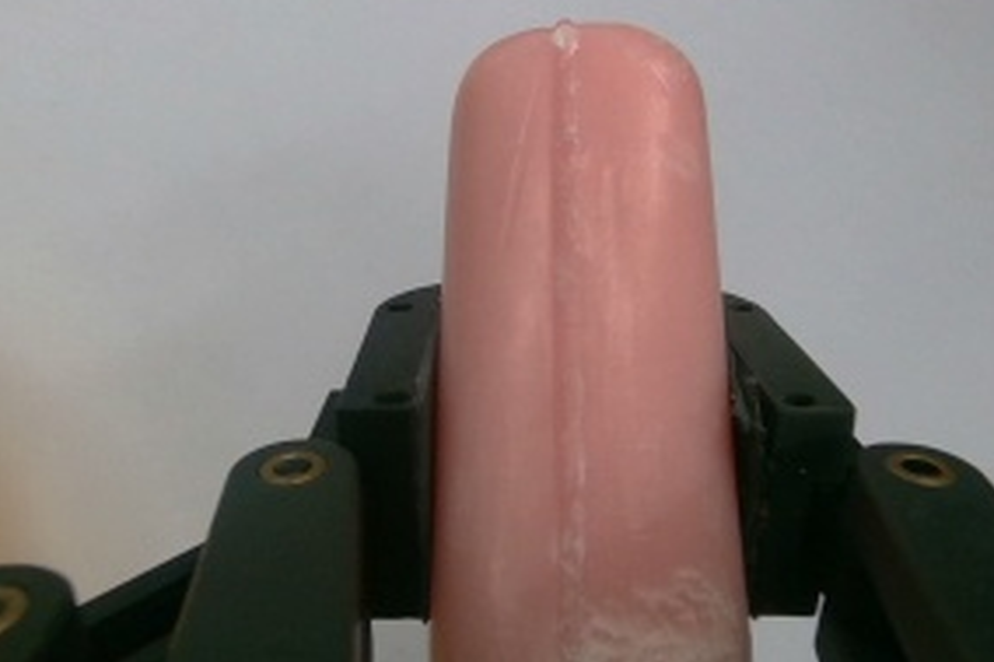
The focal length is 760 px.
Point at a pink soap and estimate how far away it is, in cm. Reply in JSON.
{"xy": [589, 586], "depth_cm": 7.5}
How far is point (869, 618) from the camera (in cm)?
7.3
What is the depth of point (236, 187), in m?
0.244
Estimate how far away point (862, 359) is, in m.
0.256
